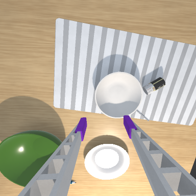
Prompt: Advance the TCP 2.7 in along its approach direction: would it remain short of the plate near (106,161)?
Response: yes

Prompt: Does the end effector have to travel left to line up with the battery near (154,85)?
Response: no

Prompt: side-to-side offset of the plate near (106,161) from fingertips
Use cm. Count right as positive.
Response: 1.3

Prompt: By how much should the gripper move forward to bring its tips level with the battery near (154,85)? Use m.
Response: 0.150

